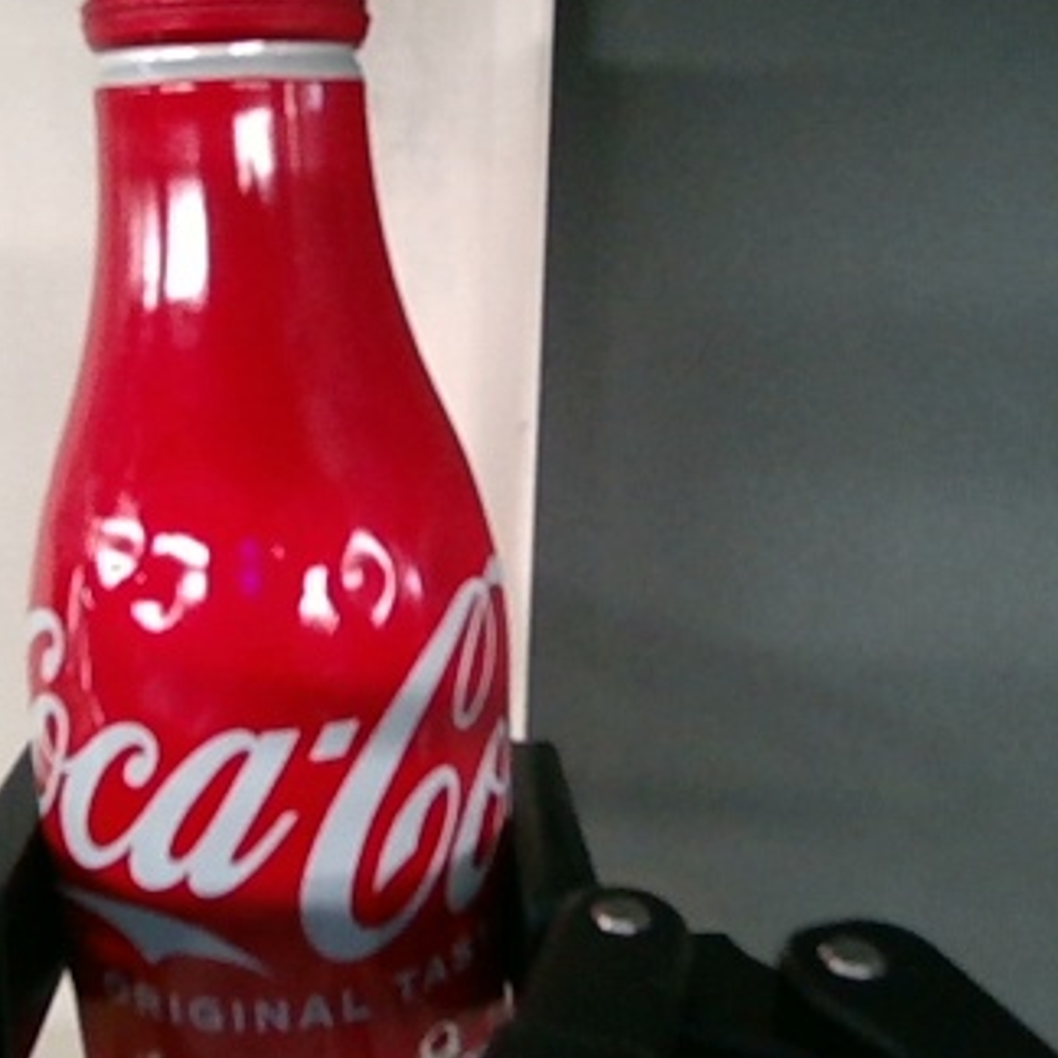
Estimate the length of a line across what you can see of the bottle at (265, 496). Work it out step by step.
Real size ≈ 3.8 cm
Opposite edges: (50, 496), (475, 496)
Size in the image = 475 - 50 = 425 px
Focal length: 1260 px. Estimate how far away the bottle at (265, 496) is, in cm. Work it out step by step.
Distance from the camera = focal length × real size / size in the image = 1260 × 3.8 / 425 = 11.3 cm
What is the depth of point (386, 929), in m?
0.11
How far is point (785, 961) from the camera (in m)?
0.10
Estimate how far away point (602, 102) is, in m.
0.22
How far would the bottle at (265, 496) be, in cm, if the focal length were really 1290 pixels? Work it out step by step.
Distance from the camera = focal length × real size / size in the image = 1290 × 3.8 / 425 = 11.5 cm
